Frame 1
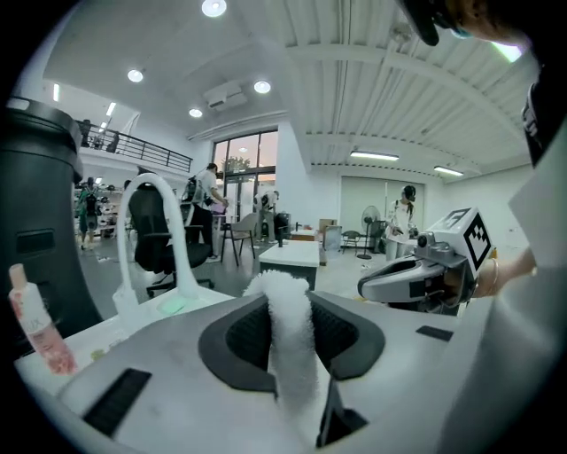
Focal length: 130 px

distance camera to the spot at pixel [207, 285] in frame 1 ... 4 feet
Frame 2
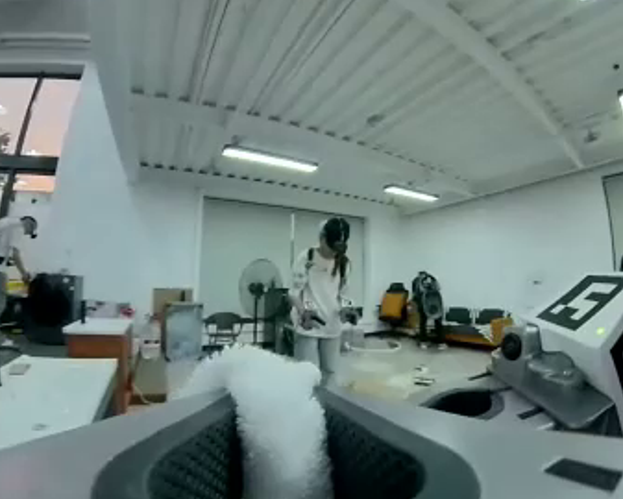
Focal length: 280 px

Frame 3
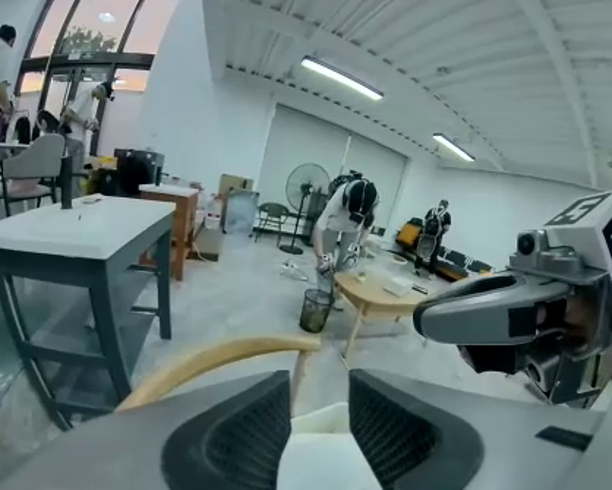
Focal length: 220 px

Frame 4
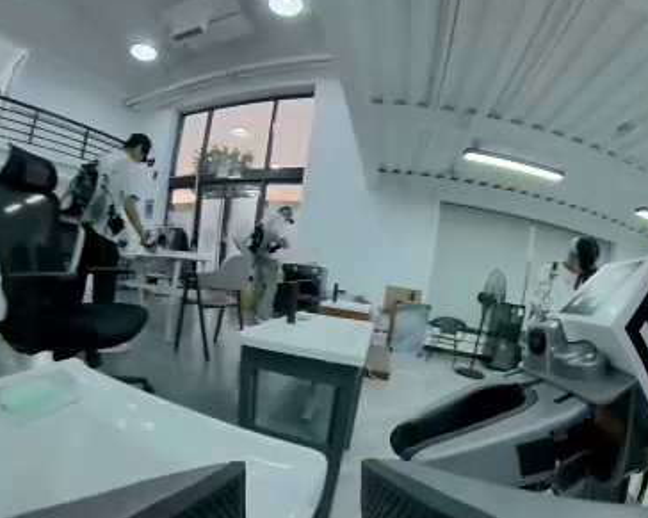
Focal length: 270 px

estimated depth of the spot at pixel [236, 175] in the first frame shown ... 18 feet
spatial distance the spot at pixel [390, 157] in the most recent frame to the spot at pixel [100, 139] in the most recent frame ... 20 feet
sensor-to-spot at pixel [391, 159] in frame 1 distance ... 8 feet
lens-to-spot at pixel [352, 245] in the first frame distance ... 14 feet
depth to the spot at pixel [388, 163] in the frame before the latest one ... 16 feet
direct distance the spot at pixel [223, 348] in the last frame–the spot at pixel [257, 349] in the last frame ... 5 feet
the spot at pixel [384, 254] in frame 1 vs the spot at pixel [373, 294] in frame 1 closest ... the spot at pixel [373, 294] in frame 1
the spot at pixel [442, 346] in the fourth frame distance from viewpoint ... 13 feet
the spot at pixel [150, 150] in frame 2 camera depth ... 11 feet
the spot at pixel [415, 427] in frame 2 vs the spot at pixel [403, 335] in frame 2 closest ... the spot at pixel [415, 427] in frame 2
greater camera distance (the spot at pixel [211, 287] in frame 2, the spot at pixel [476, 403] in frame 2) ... the spot at pixel [211, 287] in frame 2
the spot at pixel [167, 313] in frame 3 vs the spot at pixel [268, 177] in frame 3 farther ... the spot at pixel [268, 177] in frame 3
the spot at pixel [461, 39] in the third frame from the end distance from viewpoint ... 5 feet
